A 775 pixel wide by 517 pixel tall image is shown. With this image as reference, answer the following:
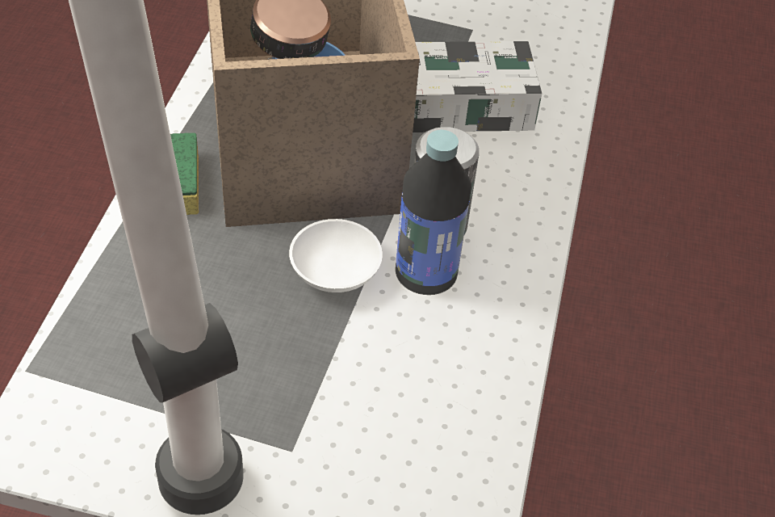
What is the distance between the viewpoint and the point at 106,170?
232.9cm

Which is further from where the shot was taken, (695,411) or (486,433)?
(695,411)

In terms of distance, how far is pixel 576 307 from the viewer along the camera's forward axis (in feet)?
7.081

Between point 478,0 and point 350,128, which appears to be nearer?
point 350,128

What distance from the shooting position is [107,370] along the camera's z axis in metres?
1.119

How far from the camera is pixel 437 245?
114.8 cm

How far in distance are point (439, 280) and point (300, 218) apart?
0.588 ft

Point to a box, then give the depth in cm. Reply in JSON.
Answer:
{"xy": [476, 86], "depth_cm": 134.2}

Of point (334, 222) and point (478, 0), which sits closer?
point (334, 222)

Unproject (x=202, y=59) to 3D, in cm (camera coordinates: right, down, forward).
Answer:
(-23.4, -25.2, 144.2)

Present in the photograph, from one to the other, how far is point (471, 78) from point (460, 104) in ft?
0.114

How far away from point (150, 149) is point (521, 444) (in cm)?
50.3

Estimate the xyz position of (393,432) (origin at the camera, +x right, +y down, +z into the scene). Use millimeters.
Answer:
(6, 166, 1090)

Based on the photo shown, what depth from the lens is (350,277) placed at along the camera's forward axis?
1.210 meters

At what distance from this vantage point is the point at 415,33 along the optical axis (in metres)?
1.500

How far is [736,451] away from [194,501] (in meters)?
1.241

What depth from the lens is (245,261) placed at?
122.2 centimetres

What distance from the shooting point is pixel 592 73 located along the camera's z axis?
4.816 feet

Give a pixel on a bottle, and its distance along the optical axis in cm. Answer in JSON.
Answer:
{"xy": [433, 217], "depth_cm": 111.7}
